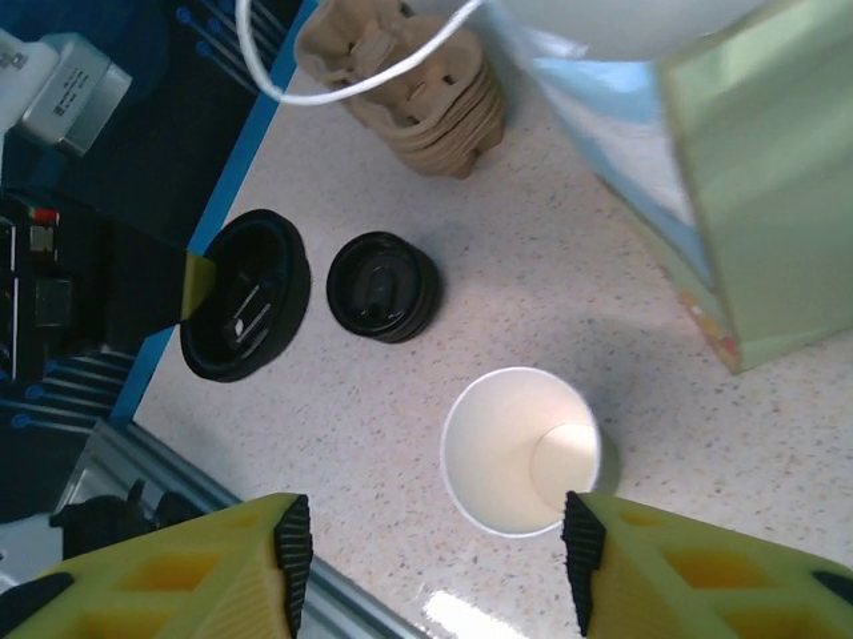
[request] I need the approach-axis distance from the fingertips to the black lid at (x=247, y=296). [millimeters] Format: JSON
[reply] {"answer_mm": 199}
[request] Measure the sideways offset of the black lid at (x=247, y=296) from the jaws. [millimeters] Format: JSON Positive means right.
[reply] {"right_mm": -103}
